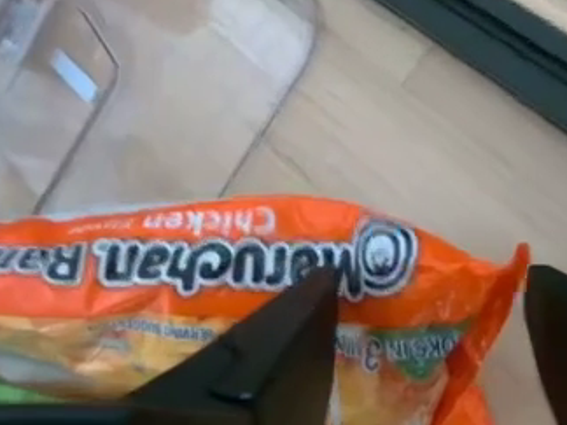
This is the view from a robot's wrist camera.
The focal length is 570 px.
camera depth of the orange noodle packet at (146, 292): 11.3 centimeters.
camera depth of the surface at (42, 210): 29.1 centimeters.
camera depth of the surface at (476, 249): 16.5 centimeters.
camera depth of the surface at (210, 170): 23.1 centimeters.
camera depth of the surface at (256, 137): 22.0 centimeters.
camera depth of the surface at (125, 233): 12.2 centimeters.
